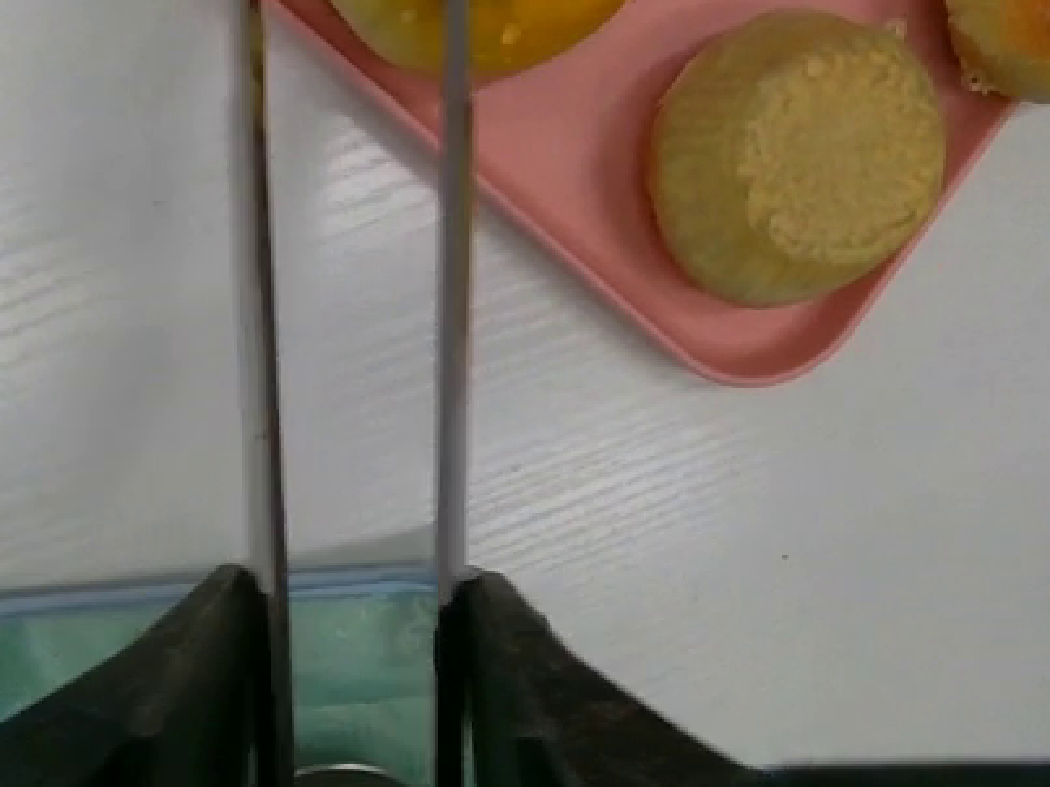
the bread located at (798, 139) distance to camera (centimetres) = 21
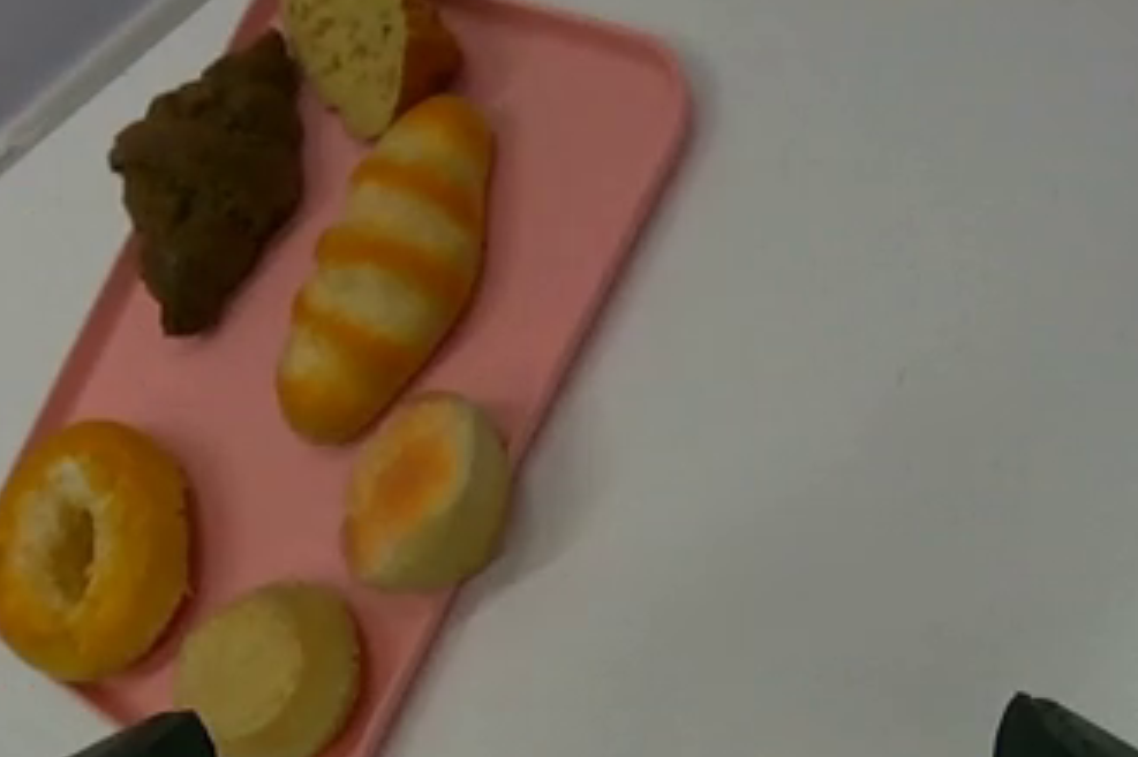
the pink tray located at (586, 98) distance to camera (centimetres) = 49
